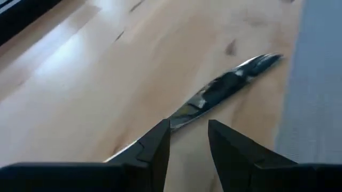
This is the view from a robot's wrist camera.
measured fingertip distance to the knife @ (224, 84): 5cm
